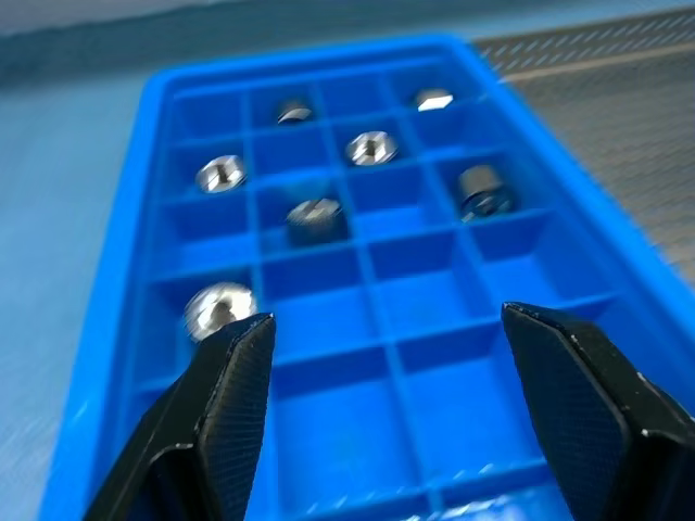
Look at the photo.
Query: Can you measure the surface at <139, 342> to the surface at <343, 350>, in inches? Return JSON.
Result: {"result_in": 3.2}
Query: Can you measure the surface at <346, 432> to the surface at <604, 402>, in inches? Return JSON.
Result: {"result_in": 5.3}
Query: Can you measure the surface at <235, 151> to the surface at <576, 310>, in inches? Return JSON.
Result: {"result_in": 8.2}
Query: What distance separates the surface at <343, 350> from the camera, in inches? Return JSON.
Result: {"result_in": 6.9}
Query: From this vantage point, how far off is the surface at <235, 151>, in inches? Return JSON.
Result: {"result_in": 10.5}
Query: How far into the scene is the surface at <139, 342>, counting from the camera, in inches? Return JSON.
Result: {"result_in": 6.7}
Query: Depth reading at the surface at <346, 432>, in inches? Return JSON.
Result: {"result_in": 7.2}
